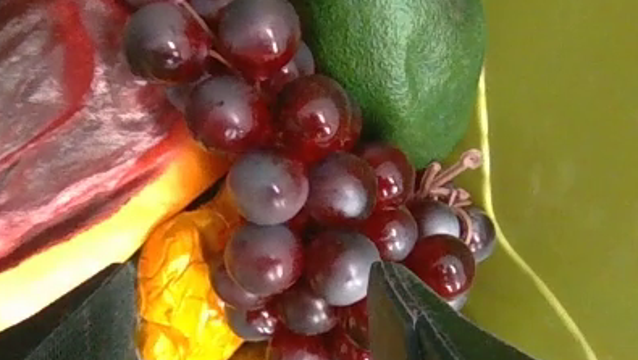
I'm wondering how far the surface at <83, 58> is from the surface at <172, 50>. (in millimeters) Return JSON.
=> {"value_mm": 31}
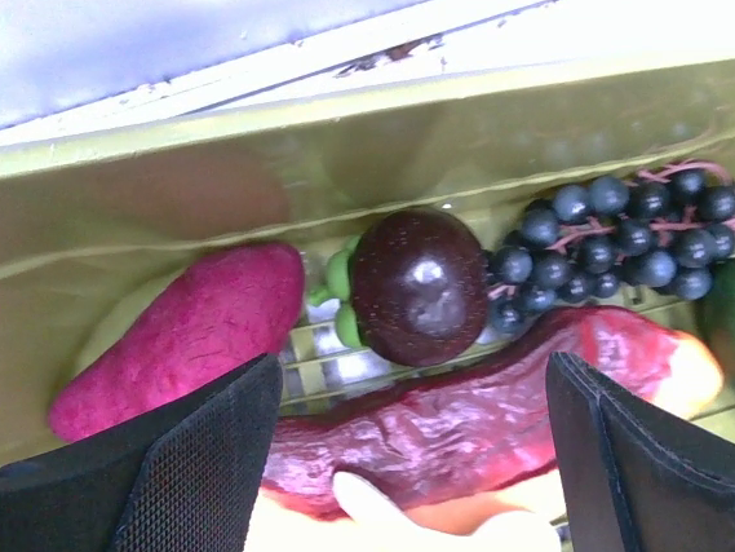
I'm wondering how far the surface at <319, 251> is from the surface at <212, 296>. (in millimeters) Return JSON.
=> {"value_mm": 62}
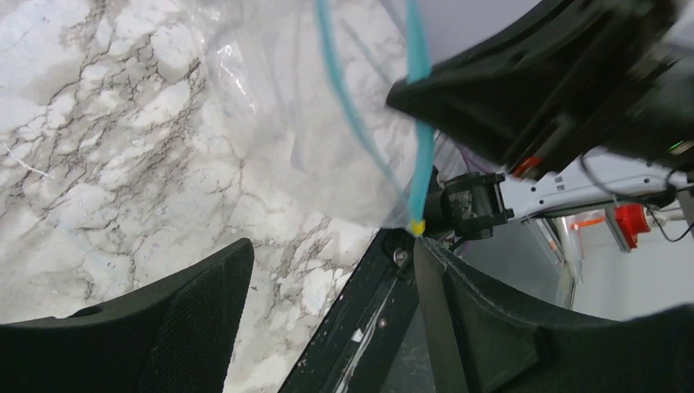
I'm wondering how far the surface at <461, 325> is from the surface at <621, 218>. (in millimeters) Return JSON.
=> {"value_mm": 1434}
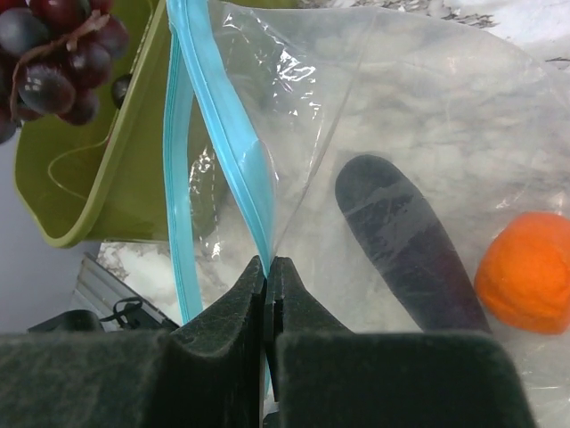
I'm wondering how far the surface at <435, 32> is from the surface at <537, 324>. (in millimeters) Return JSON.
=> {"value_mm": 252}
